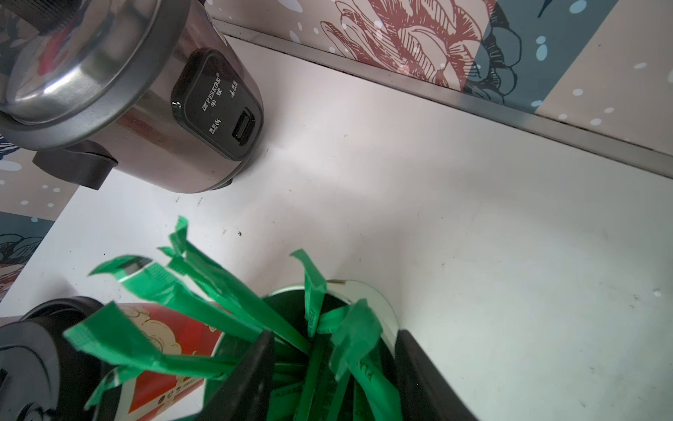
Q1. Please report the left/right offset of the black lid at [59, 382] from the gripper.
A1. 0.128 m left.

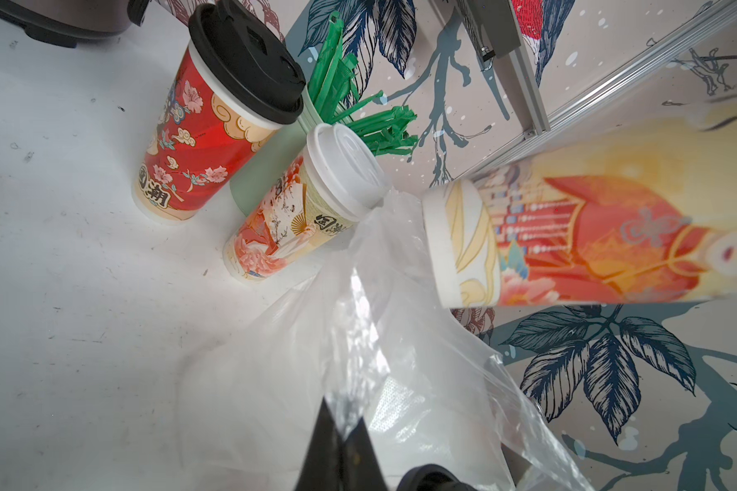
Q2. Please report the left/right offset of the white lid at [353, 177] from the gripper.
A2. 0.013 m right.

